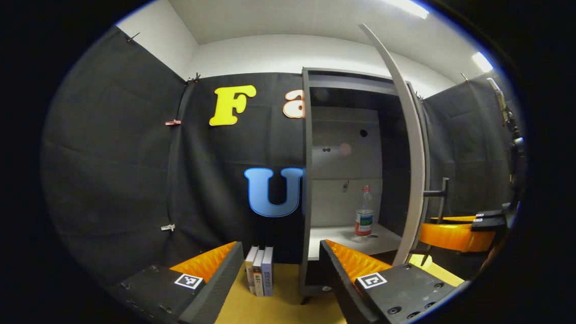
<question>From the viewpoint of this shot, is the open cabinet near (343,133) under 29cm away? Write 1 for yes and 0 for no.</question>
<answer>0</answer>
<question>What's the range from the camera to the white shelf near (388,243)? Answer in a sentence.</question>
<answer>Seen from the camera, the white shelf near (388,243) lies at a depth of 43.3cm.</answer>
<question>Say how far the open cabinet near (343,133) is from the white shelf near (388,243). Answer in a sentence.</question>
<answer>The direct distance between the open cabinet near (343,133) and the white shelf near (388,243) works out to 55.9cm.</answer>
<question>Estimate how far pixel (228,78) lies from pixel (157,169) in the physical scene. Answer in a sentence.</question>
<answer>Measured in 3D, the distance from pixel (157,169) to pixel (228,78) is 81.0cm.</answer>
